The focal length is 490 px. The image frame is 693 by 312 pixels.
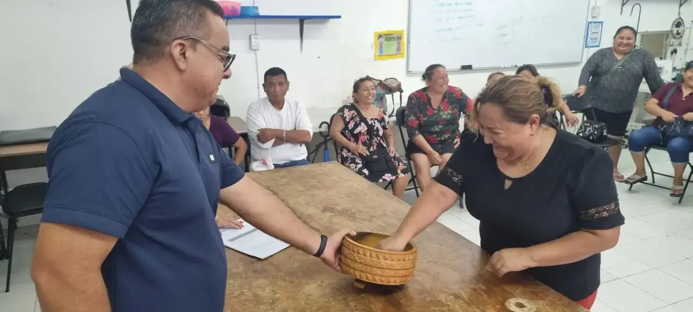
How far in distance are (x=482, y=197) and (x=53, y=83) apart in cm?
336

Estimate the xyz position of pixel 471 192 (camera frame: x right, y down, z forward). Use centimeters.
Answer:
(42, 12, 163)

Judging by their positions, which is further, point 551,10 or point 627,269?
point 551,10

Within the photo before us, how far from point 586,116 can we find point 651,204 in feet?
3.65

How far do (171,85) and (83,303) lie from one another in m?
0.44

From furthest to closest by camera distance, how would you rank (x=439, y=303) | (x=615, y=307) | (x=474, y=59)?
(x=474, y=59), (x=615, y=307), (x=439, y=303)

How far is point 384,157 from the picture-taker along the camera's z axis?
381cm

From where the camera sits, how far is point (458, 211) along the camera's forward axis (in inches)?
158

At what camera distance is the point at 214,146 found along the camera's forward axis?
4.11 ft

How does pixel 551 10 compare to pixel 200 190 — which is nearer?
pixel 200 190

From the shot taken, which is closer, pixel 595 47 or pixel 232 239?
pixel 232 239

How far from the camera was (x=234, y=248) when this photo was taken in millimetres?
1639

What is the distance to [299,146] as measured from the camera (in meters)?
3.65

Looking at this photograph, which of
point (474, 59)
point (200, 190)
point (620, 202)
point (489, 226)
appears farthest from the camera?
point (474, 59)

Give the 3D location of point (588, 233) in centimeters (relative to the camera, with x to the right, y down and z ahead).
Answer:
(71, 23, 143)

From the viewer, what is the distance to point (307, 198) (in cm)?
208

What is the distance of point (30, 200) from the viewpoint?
9.24ft

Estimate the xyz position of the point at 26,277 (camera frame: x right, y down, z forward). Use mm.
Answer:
(-1929, 732, 2932)

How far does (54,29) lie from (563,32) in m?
4.99

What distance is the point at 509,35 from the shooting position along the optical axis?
519cm

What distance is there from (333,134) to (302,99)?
0.84m

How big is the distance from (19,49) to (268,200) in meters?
2.97

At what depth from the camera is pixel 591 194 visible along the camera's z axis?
4.54 feet
